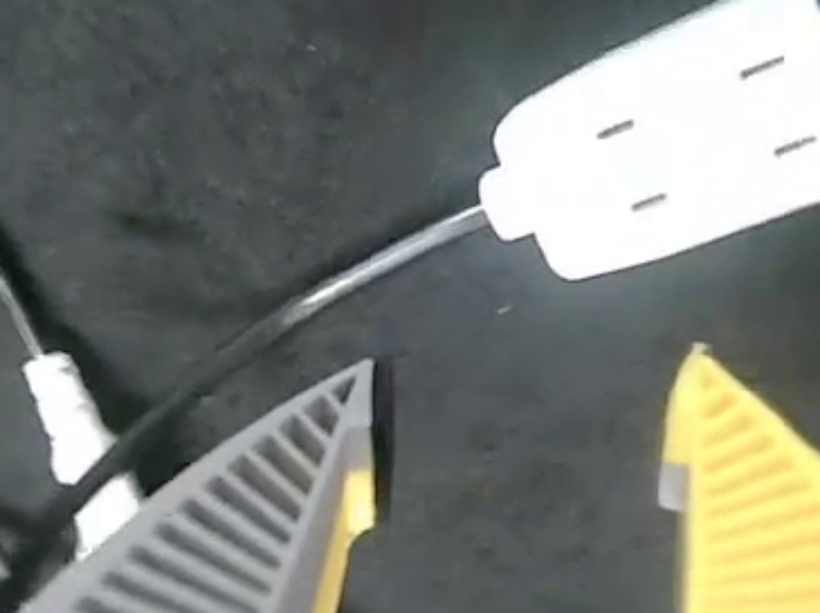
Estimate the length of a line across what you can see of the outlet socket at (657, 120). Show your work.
True size ≈ 3.1 cm
Edge pixels: (624, 46), (711, 241)
Size in the image = sqrt((711 - 624)^2 + (241 - 46)^2) = 214 px
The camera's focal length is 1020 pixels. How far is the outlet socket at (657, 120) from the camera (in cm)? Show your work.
Distance = focal length * true size / size in the image = 1020 * 3.1 / 214 = 14.8 cm
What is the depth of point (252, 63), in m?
0.175
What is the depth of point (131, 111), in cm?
18.0
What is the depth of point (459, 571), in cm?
19.0
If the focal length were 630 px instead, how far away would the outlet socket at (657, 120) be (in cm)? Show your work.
Distance = focal length * true size / size in the image = 630 * 3.1 / 214 = 9.1 cm
